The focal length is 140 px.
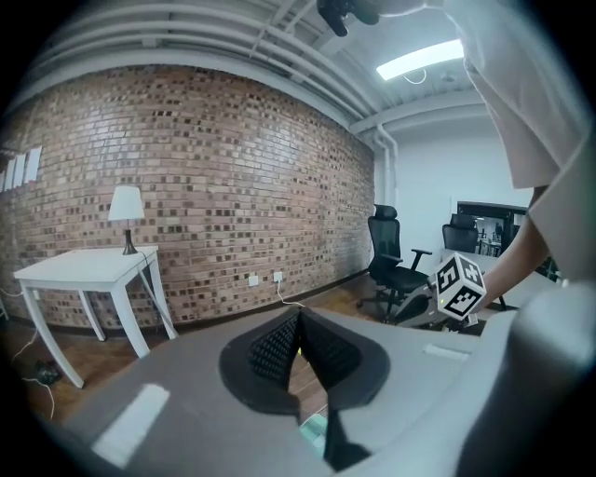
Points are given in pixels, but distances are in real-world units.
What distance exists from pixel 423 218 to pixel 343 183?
4.520ft

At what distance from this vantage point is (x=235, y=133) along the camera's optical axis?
962 millimetres

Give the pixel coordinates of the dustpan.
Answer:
(316, 431)

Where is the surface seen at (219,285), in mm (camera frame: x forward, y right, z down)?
(1060, -659, 394)

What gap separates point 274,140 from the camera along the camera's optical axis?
117.4 centimetres

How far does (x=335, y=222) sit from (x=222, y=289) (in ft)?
4.97

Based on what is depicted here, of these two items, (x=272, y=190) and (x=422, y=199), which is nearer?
(x=272, y=190)

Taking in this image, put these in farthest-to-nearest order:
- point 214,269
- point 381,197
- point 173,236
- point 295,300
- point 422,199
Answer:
point 381,197, point 422,199, point 295,300, point 214,269, point 173,236

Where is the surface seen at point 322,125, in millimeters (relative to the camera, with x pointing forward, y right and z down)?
(1488, 320, -1452)

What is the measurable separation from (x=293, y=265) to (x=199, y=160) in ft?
4.24

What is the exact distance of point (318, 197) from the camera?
5.201 feet

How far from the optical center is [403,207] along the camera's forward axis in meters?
1.93

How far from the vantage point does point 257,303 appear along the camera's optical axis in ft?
4.22

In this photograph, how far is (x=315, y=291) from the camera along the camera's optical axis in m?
1.73

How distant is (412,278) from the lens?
110.7 centimetres

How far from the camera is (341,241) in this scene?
76.28 inches

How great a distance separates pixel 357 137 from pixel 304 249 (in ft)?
6.73

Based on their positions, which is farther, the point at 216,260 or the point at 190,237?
the point at 216,260
